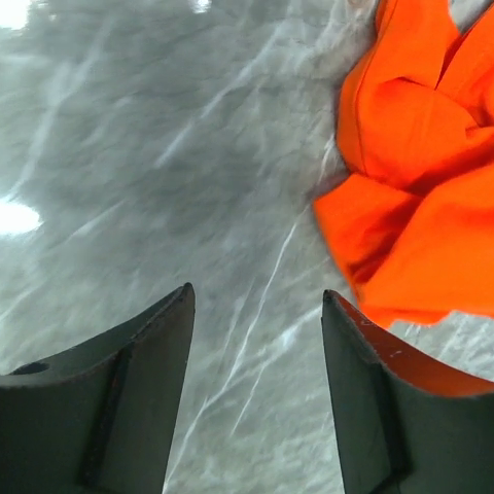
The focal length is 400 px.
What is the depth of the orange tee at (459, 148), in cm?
21.8
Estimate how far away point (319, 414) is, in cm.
29.3
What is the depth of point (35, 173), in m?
0.158
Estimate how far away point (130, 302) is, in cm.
19.7
